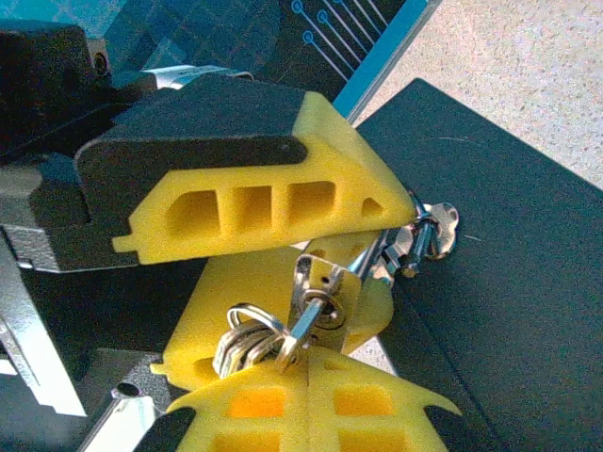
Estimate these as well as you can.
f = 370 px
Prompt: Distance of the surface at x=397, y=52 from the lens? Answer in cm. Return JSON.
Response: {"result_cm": 56.2}

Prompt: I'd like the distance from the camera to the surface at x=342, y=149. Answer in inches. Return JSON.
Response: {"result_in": 2.8}

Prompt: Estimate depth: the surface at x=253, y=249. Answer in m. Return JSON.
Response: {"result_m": 0.076}

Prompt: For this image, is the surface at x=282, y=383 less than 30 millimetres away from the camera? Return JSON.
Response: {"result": false}

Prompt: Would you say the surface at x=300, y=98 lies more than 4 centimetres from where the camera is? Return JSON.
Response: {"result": true}

